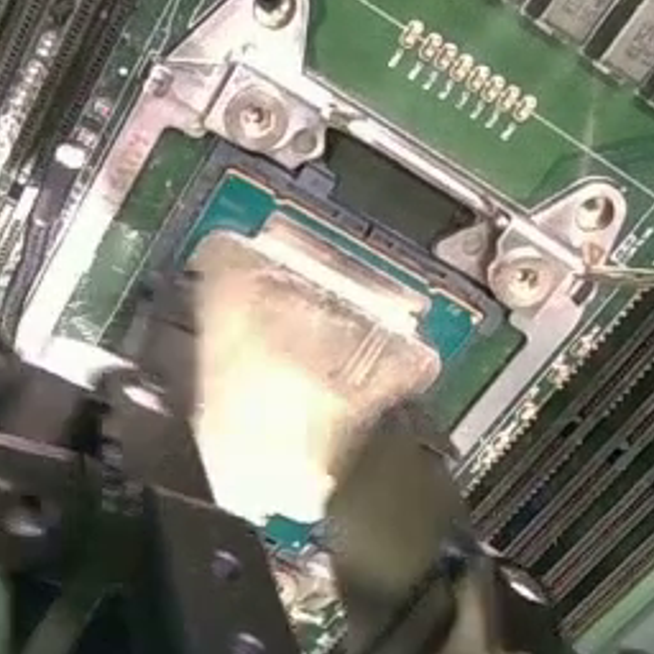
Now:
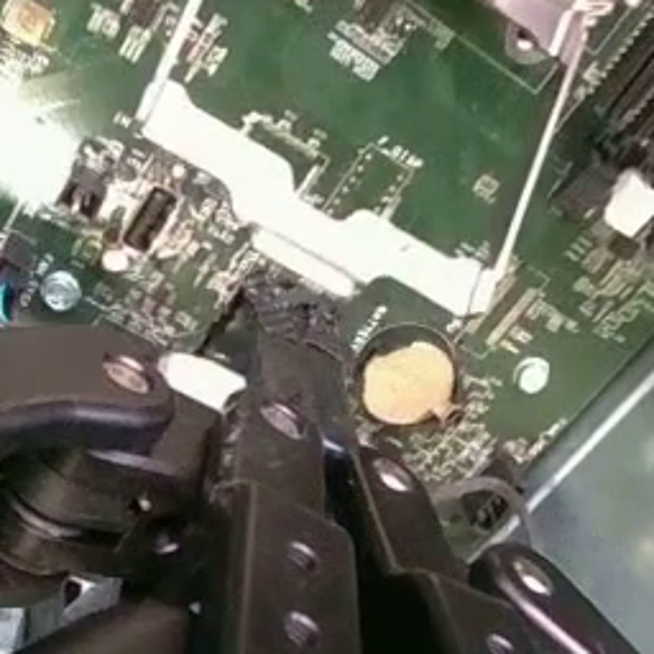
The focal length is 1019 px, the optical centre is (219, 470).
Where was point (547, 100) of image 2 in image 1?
hidden
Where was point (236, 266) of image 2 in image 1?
out of view
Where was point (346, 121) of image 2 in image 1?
hidden
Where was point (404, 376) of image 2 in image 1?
out of view
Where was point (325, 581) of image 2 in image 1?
on the gripper
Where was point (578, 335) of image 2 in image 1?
out of view
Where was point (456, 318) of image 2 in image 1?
out of view
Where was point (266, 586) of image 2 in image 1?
on the gripper
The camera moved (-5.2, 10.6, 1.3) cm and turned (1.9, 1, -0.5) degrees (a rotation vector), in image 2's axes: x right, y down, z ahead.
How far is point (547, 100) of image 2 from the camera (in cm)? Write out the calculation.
Same point in image 1: hidden, so can't triangulate
Estimated depth ≈ 18.3 cm
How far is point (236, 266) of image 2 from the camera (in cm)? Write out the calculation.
Same point in image 1: out of view, so can't triangulate
Estimated depth ≈ 20.1 cm
